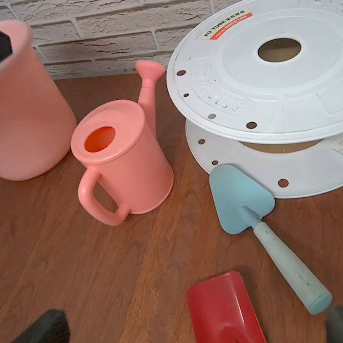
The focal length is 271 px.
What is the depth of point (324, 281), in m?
0.28
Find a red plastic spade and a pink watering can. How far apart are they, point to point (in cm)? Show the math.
Red plastic spade: pixel (227, 334), depth ≈ 27.1 cm
Pink watering can: pixel (124, 159), depth ≈ 30.7 cm
Difference in the image plane ≈ 20.0 cm
Depth difference = 30.7 - 27.1 = 3.6 cm
Total distance = √(difference in the image plane² + depth difference²) = √(20.0² + 3.6²) = 20.3 cm
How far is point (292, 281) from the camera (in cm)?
26.2
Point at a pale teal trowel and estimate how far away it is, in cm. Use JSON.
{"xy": [240, 200], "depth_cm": 34.3}
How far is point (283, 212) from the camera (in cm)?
33.4
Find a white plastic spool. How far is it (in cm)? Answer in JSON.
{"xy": [325, 70], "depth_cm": 30.8}
